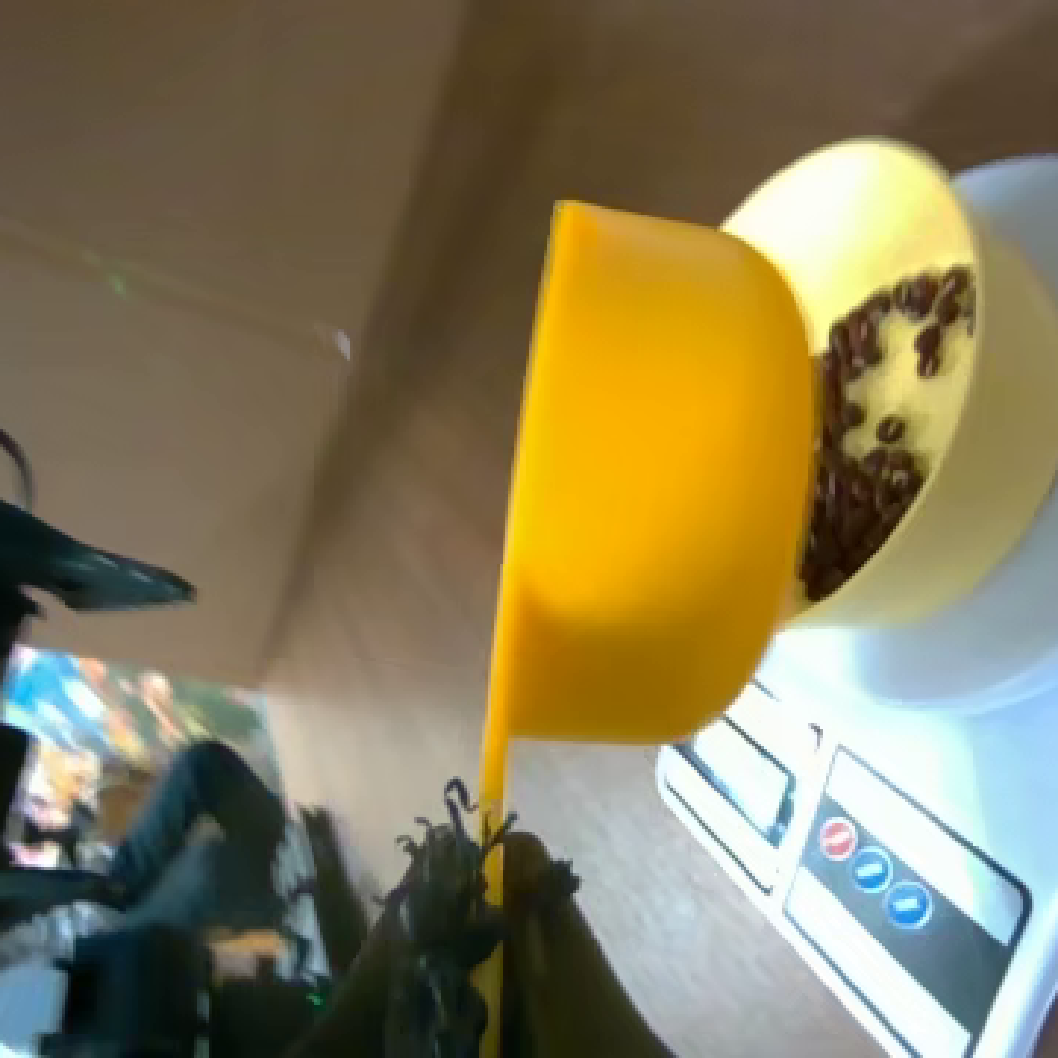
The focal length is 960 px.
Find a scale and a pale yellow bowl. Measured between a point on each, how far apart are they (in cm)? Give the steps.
Scale: at (918, 792), depth ~ 24.0 cm
Pale yellow bowl: at (859, 221), depth ~ 24.4 cm
Gap across the image ~ 14.6 cm
Depth gap = 24.4 - 24.0 = 0.4 cm
Total distance = sqrt(gap across the image**2 + depth gap**2) = sqrt(14.6**2 + 0.4**2) = 14.6 cm
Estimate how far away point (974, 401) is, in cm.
17.9
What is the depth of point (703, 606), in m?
0.102
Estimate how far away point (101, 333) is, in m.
0.937
